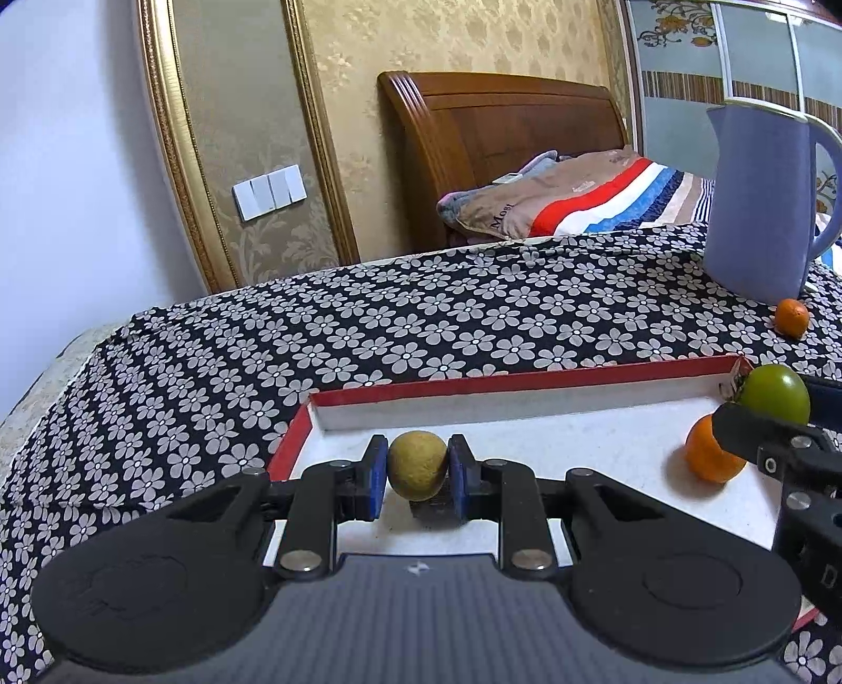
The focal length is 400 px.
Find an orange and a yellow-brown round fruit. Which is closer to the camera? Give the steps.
Orange: pixel (714, 464), depth ≈ 16.9 cm
Yellow-brown round fruit: pixel (416, 464), depth ≈ 13.6 cm
Compare the depths: 13.6 < 16.9
Closer to the camera: yellow-brown round fruit
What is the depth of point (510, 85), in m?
1.261
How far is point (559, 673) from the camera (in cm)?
3.5
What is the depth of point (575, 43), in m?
1.592
